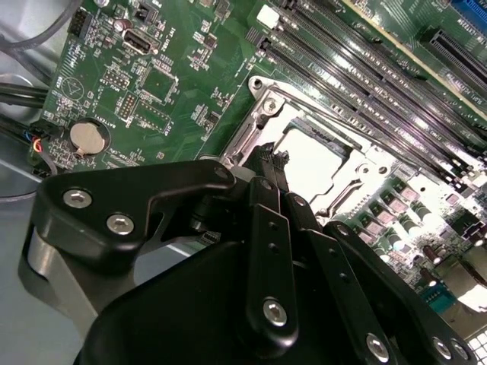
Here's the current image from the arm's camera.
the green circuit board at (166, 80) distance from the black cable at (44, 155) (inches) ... 3
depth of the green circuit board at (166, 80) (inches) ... 6
